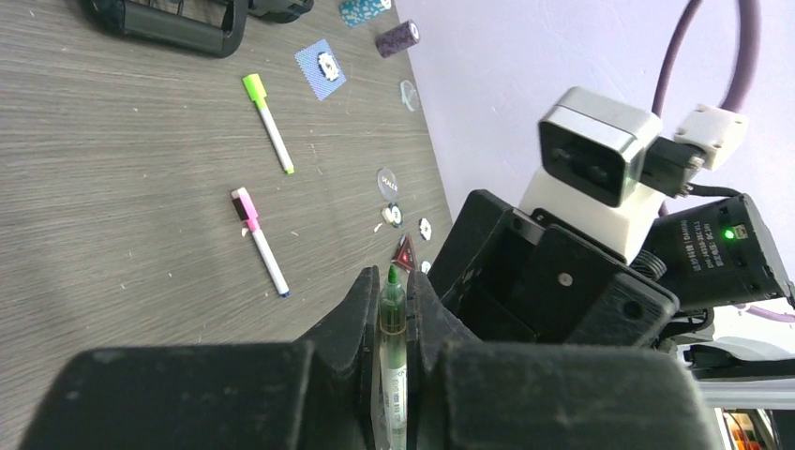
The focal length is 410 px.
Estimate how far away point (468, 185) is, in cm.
83.1
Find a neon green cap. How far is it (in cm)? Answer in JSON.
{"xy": [252, 83], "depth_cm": 41.0}
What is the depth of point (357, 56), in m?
0.630
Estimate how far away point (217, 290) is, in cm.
34.1
